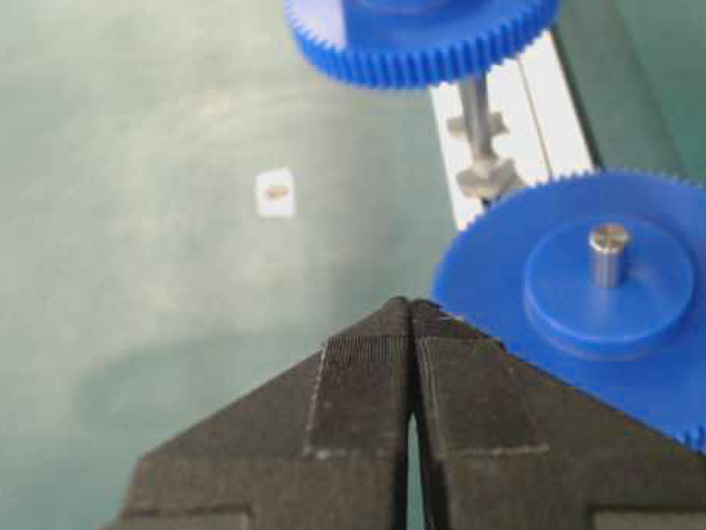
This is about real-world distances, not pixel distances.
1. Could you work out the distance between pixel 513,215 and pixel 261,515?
around 11.9 in
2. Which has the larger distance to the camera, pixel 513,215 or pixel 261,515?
pixel 513,215
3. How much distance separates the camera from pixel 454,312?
around 13.7 in
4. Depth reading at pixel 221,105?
around 20.8 in
